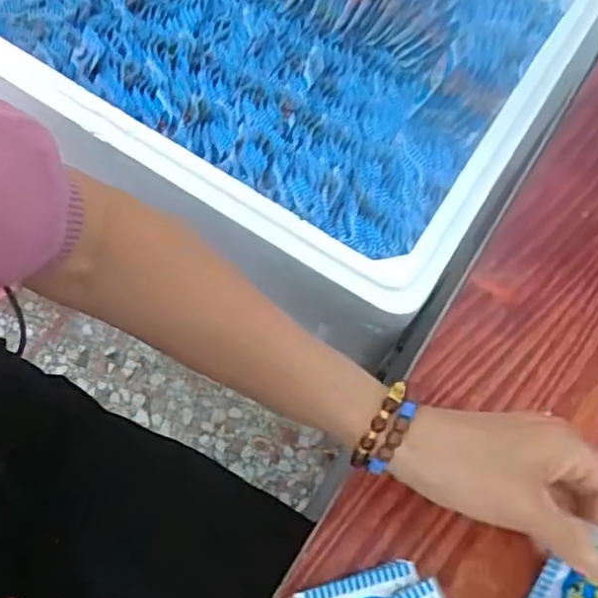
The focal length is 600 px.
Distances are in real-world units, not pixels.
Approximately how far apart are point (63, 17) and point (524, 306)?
56.0cm

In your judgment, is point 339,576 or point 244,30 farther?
point 244,30

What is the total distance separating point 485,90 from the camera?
0.573 m

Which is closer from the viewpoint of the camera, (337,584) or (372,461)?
(372,461)

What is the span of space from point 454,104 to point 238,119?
21.7 centimetres

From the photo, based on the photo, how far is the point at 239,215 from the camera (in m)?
0.445

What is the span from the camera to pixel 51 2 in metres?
0.648

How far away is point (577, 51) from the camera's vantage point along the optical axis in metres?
0.546

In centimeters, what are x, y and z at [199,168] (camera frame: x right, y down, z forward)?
(-7.6, -9.9, 45.1)

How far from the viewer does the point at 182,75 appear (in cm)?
64.0

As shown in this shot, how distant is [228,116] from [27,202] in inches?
14.93

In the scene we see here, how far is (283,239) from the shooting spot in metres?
0.440

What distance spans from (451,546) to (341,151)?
38.5 centimetres

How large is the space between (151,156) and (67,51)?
257 mm

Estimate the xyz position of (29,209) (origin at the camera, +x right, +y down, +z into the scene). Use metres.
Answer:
(-0.130, -0.043, 0.281)

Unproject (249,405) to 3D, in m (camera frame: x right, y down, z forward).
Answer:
(-0.090, 0.182, 1.040)

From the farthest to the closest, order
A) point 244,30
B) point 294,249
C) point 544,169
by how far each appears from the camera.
point 244,30 → point 544,169 → point 294,249

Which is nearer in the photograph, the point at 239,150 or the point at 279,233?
the point at 279,233

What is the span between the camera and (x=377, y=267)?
43.1 cm

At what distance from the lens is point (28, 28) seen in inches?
25.34

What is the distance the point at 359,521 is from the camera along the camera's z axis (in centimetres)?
38.3

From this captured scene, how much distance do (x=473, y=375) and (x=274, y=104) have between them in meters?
0.357

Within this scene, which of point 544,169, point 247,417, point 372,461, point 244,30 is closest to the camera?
point 372,461
